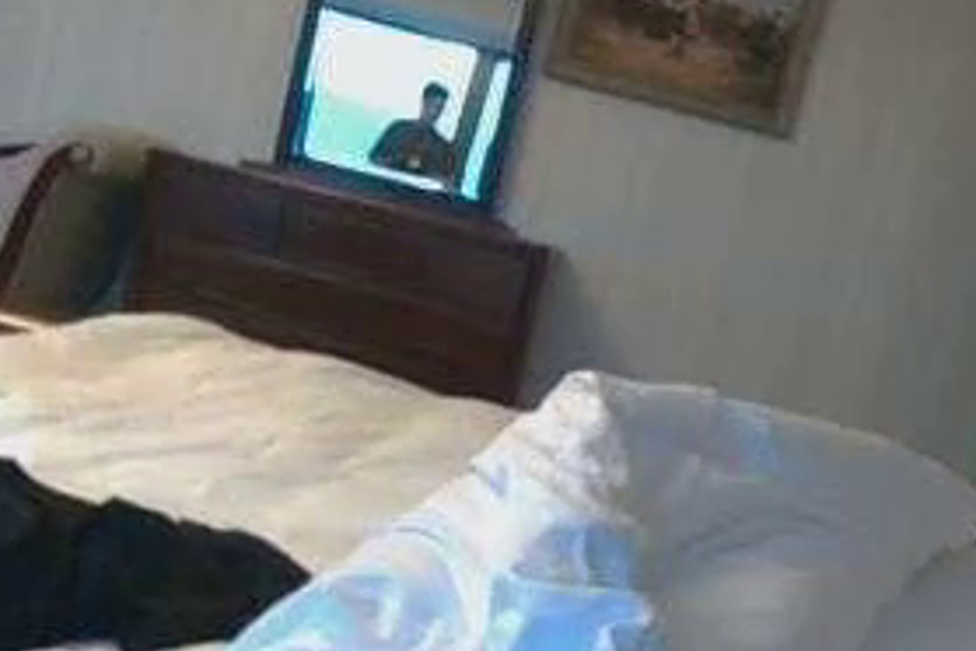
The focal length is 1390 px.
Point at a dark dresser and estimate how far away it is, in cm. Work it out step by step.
Position in the image: (404, 288)
Edges: (140, 227), (531, 321)
Apparent span = √((531 - 140)² + (321 - 227)²) = 402 px
Actual span ≈ 114.0 cm
Depth = focal length × actual span / apparent span = 1390 × 114.0 / 402 = 394.2 cm
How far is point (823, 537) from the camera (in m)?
1.488
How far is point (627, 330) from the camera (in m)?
4.470
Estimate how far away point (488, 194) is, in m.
4.372
